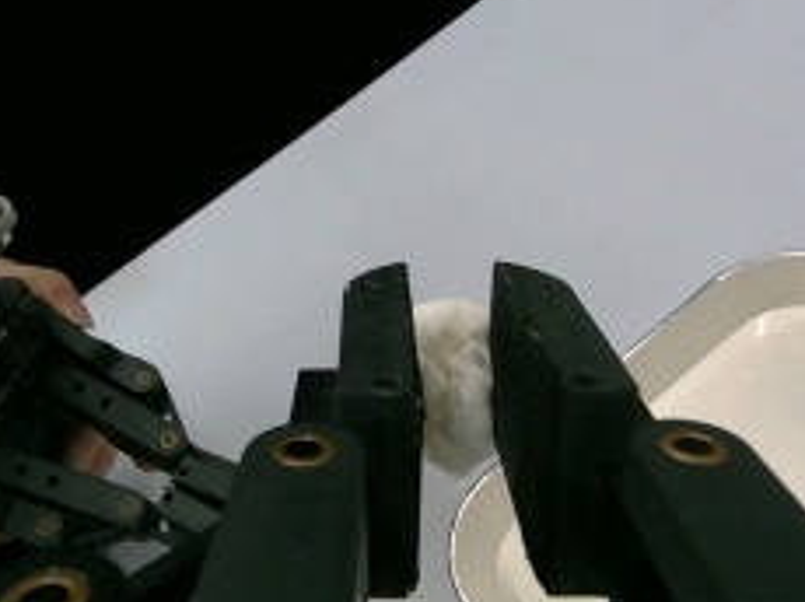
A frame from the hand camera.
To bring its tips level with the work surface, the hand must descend 13.1 cm.
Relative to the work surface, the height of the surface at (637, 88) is 0.0 cm.
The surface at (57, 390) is 10.1 cm above the work surface.
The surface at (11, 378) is 11.3 cm above the work surface.
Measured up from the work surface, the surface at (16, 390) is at 10.9 cm.
